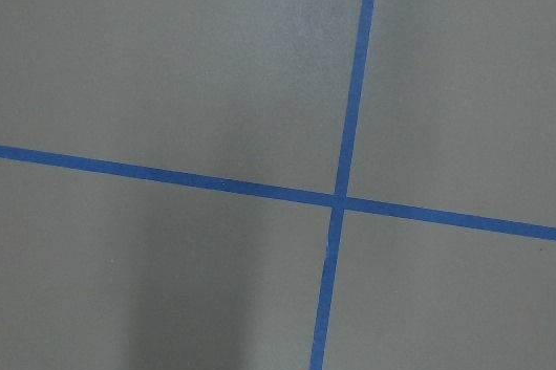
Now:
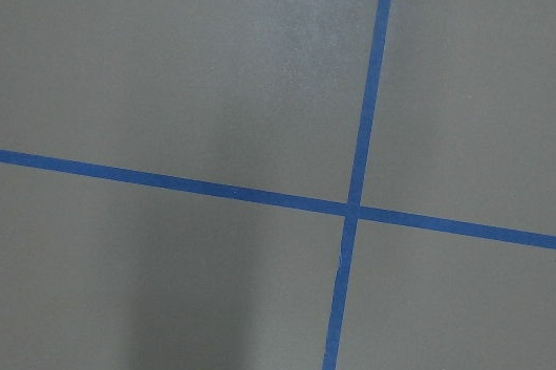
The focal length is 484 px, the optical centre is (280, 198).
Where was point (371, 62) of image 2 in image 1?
[357, 55]
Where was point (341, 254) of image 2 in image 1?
[328, 244]
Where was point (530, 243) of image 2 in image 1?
[515, 232]
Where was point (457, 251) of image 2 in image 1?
[444, 240]
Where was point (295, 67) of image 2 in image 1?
[281, 61]
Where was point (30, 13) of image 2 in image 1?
[21, 11]
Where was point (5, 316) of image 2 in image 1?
out of view
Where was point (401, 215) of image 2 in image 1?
[387, 205]
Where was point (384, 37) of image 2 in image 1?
[369, 30]
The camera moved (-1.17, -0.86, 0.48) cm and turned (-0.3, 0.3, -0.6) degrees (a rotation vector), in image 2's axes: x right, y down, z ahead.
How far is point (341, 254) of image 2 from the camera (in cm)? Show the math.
In image 1: (328, 244)
Lens distortion: small
Without the rotation = (328, 244) rotated by (0.3, -0.3, 0.6) degrees = (325, 242)
Parallax in x = 325 - 341 = -16 px
Pixels from centre = 325 - 280 = 45 px
Depth = (focal length * move right - pixels from centre * move ahead) / parallax = (484 * (-1.17) - 45 * 0.48) / (-16) = (-566.28 - 21.6) / (-16) = -587.88 / (-16) = 36.7 cm
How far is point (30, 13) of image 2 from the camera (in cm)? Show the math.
In image 1: (21, 11)
Lens distortion: small
Without the rotation = (21, 11) rotated by (0.3, -0.3, 0.6) degrees = (19, 5)
Parallax in x = 19 - 30 = -11 px
Pixels from centre = 19 - 280 = -261 px
Depth = (focal length * move right - pixels from centre * move ahead) / parallax = (484 * (-1.17) - (-261) * 0.48) / (-11) = (-566.28 - (-125.28)) / (-11) = -441 / (-11) = 40.1 cm
